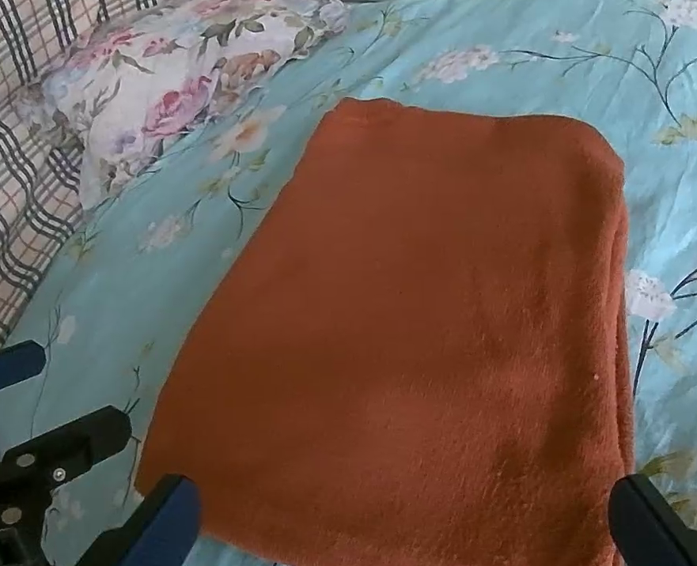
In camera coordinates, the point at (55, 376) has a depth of 382 millimetres.
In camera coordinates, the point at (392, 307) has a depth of 233 millimetres.
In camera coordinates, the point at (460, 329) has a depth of 211 millimetres.
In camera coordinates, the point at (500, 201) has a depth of 254 millimetres.
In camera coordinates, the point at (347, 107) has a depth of 385 millimetres.
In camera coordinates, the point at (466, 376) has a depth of 196 millimetres.
